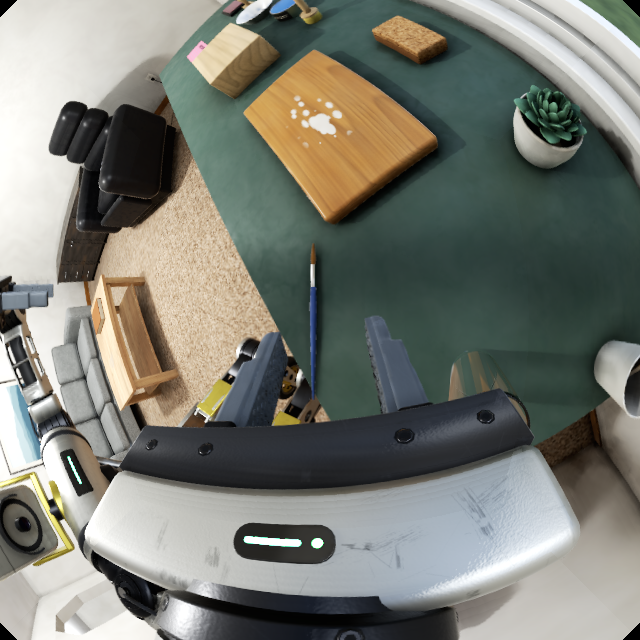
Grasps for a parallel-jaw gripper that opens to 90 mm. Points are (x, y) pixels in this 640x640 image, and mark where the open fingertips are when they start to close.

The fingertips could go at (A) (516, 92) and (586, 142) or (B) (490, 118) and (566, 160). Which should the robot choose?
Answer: A

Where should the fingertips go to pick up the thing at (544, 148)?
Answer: [[515, 92], [585, 142]]

